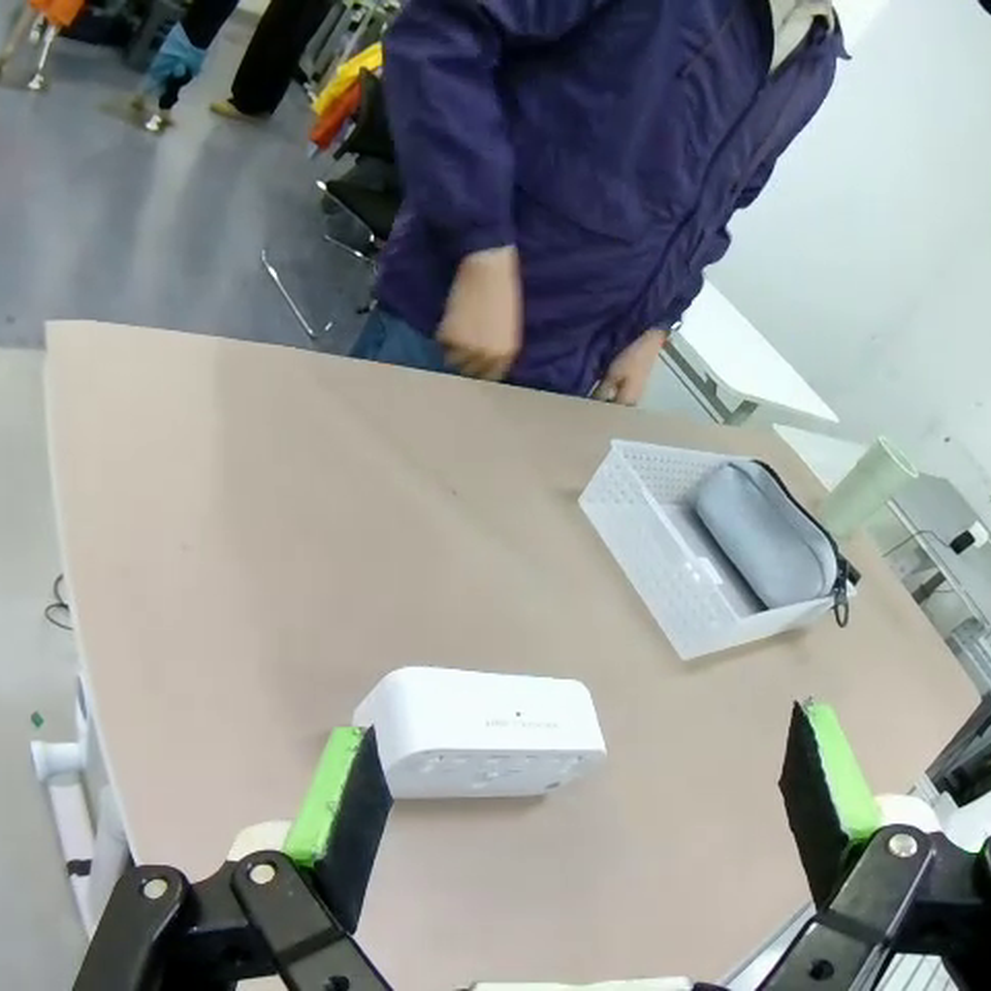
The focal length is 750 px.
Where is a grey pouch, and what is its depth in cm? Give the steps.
Pixel: (785, 556)
Edges: (744, 579), (812, 518)
Size in the image = √((812 - 744)² + (579 - 518)²) = 91 px
Physical size ≈ 10.3 cm
Depth = focal length × physical size / size in the image = 750 × 10.3 / 91 = 84.9 cm
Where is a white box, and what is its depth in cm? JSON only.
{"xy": [459, 733], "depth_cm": 36.7}
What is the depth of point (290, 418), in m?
0.578
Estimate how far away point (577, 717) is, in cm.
42.2
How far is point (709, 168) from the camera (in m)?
0.809
